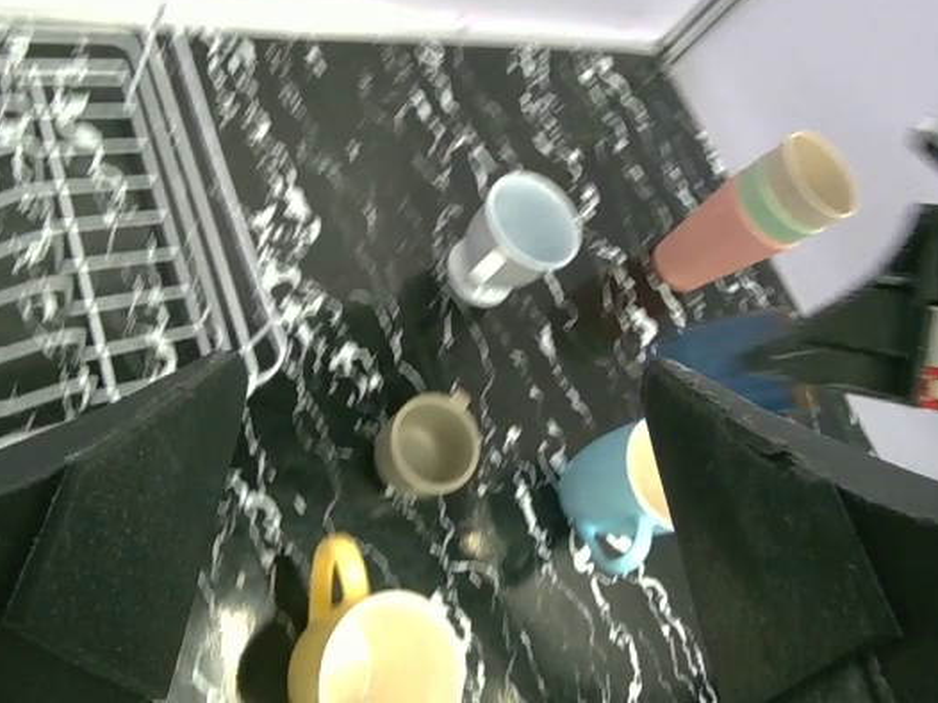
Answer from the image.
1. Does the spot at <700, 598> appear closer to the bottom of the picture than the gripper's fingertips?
Yes.
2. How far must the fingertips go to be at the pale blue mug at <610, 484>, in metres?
It measures 0.391 metres.
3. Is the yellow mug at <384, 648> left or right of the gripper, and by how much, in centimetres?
3.6 centimetres left, more or less.
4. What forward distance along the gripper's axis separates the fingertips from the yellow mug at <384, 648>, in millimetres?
12 millimetres more.
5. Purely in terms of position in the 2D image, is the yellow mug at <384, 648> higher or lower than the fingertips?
The yellow mug at <384, 648> is lower in the 2D image.
